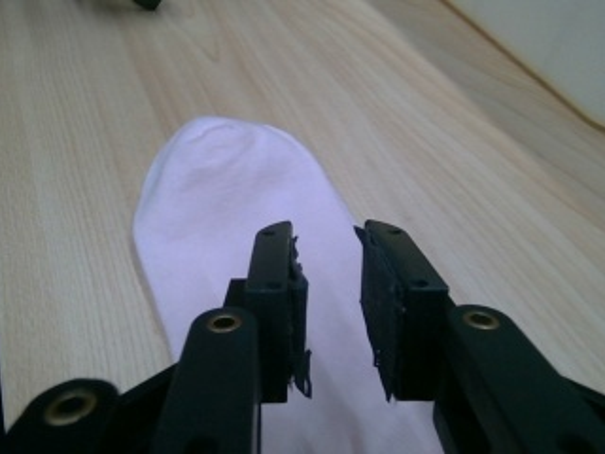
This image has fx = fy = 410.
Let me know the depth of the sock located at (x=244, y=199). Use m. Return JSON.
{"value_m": 0.175}
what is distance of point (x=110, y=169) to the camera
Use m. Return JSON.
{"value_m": 0.185}
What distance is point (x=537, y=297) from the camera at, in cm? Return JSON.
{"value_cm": 15.3}
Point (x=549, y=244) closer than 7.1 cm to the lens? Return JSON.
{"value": false}
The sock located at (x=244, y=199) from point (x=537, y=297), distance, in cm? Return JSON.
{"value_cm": 12.0}
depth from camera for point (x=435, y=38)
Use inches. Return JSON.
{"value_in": 9.4}
